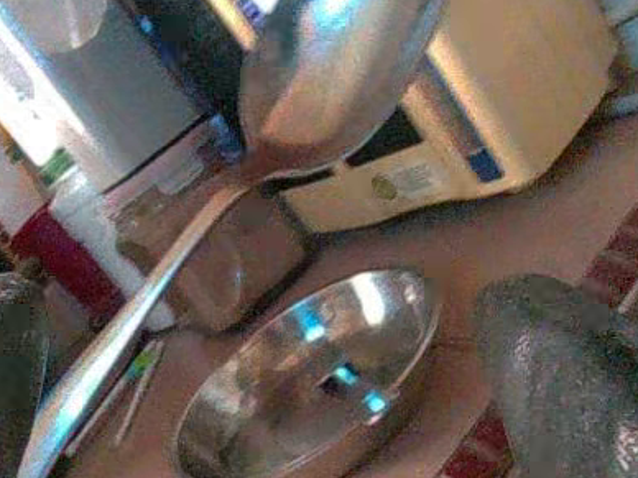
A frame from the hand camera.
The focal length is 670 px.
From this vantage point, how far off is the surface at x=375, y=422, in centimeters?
27.4 cm.

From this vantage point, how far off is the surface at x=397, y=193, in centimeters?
43.6 cm.

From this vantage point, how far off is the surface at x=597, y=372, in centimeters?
7.5 cm.

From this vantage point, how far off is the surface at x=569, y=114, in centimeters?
39.9 cm.

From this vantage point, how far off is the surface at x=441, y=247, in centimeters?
43.6 cm.

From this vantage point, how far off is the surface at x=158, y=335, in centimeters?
66.9 cm.

